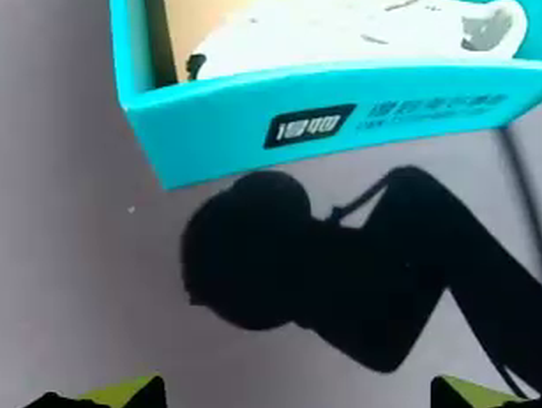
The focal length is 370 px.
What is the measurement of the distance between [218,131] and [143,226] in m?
0.116

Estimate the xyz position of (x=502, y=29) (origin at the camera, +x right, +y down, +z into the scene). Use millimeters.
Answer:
(199, -163, 258)

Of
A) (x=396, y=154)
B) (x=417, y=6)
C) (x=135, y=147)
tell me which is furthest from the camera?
(x=396, y=154)

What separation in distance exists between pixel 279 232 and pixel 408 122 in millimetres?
138

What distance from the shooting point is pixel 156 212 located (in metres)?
0.288

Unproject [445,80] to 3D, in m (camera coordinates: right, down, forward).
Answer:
(0.111, -0.083, 0.214)

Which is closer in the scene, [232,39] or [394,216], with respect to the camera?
[232,39]

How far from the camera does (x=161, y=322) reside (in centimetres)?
26.9

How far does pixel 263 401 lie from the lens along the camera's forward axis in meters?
0.264

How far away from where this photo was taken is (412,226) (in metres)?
0.315

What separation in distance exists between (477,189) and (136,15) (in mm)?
342

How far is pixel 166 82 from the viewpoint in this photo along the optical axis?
1.026ft

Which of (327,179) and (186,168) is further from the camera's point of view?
(327,179)

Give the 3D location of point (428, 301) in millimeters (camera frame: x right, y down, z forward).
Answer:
(139, 84, 301)

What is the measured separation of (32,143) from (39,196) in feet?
0.172

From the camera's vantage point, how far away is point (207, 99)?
0.570 feet

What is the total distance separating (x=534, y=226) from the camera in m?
0.337

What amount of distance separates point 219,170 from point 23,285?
194 mm

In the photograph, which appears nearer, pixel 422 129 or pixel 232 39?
pixel 232 39

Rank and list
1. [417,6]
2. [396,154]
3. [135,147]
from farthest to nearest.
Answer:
[396,154] > [135,147] > [417,6]

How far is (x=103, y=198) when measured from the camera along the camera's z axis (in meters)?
0.285

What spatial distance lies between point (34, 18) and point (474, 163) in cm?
50.3

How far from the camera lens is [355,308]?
0.955 ft
